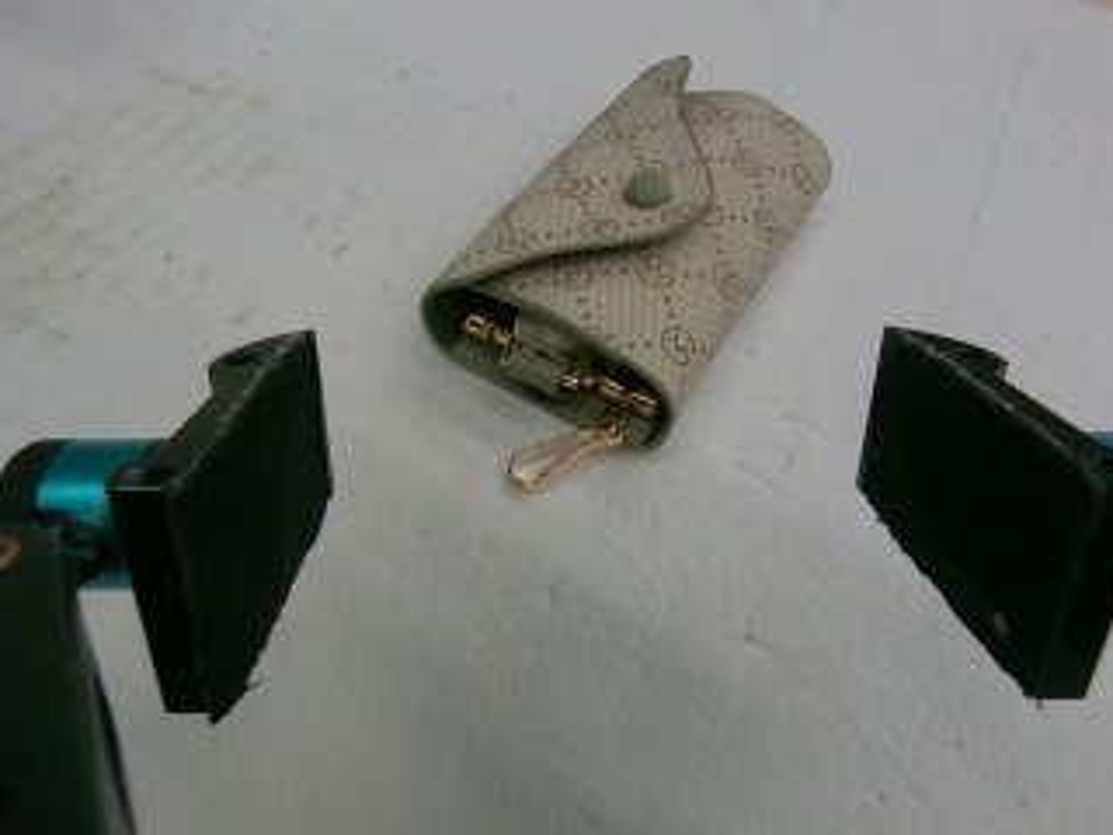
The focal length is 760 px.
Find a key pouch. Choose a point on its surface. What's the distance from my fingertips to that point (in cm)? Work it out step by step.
Where the fingertips would meet: pixel (593, 475), depth ≈ 11.2 cm
Key pouch: pixel (582, 304), depth ≈ 16.0 cm
Forward = object depth - fingertip depth = 16.0 - 11.2 = 4.8 cm
Right of the fingertips ≈ 0.2 cm
Down from the fingertips ≈ -3.3 cm
Distance = sqrt(forward^2 + right^2 + down^2) = sqrt(4.8^2 + 0.2^2 + (-3.3)^2) = 5.8 cm
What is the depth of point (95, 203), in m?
0.211
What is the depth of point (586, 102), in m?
0.249
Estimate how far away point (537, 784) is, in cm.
13.0
